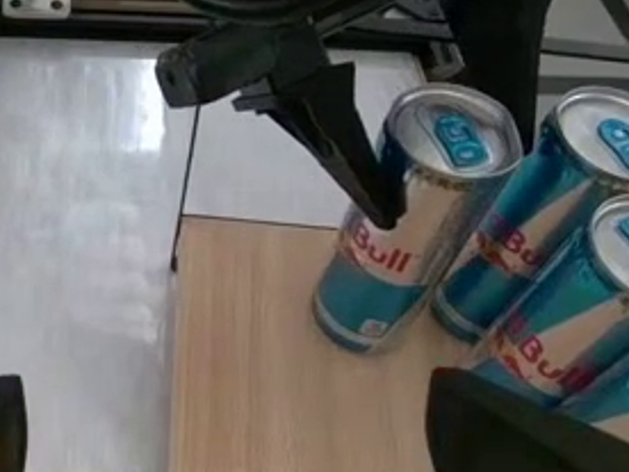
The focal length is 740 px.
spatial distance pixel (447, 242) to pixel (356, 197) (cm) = 4.9
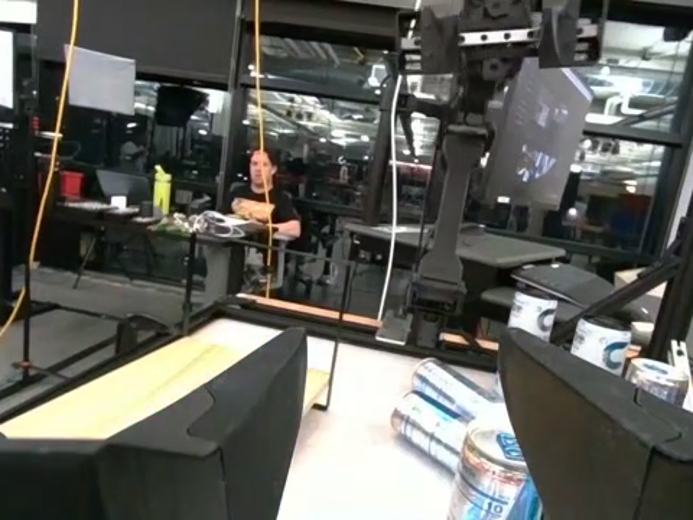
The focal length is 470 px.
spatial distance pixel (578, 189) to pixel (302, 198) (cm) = 208.2
